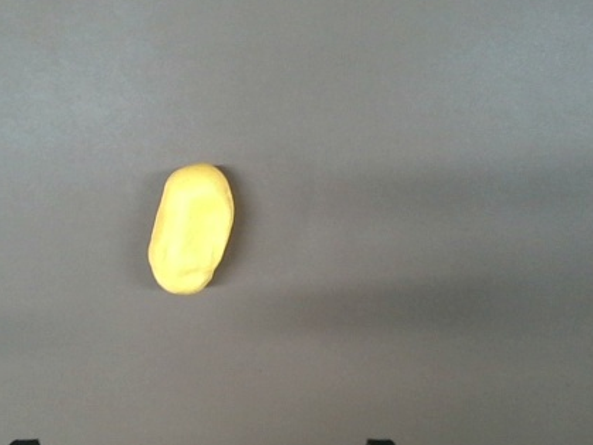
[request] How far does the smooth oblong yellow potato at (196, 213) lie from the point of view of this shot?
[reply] It's 36.5 cm away.
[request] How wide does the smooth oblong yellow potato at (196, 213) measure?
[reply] 5.1 cm wide.
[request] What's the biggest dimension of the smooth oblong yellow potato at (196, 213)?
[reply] Estimated 9.2 cm.
